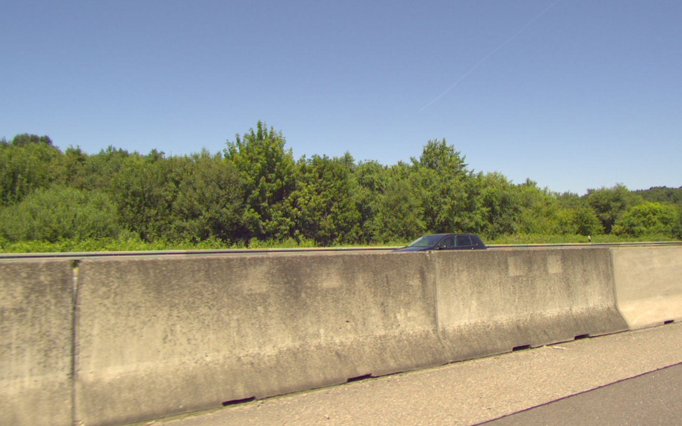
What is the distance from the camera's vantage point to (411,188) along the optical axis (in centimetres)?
5716

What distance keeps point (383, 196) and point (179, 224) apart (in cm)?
2180

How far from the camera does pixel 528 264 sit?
20.1ft

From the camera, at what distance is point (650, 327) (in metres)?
6.79

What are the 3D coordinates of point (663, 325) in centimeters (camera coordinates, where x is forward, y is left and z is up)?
(706, -477, -159)

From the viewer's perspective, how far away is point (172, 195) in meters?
43.0

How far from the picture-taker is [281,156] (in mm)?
42105

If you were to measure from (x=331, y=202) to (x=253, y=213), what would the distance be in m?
7.57

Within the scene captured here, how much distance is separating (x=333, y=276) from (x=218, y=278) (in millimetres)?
1155

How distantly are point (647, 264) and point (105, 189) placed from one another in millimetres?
37744

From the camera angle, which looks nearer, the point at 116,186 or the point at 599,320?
the point at 599,320

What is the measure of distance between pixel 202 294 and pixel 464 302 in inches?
120

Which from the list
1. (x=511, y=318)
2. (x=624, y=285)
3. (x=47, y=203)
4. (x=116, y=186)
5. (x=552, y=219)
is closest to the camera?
(x=511, y=318)

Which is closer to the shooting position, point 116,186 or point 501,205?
point 116,186

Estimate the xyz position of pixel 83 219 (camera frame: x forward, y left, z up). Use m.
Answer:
(26.54, 14.84, -0.36)

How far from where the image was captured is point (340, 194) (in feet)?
143

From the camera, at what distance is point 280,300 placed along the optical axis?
4198 millimetres

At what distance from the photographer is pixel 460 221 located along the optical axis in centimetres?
5737

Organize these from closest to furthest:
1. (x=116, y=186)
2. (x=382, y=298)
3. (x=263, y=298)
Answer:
(x=263, y=298)
(x=382, y=298)
(x=116, y=186)

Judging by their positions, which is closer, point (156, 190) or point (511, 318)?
point (511, 318)

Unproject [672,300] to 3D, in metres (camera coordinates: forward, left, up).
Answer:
(7.82, -5.43, -1.38)

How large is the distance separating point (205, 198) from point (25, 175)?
13089mm

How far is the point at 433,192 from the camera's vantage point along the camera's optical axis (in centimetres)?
5617
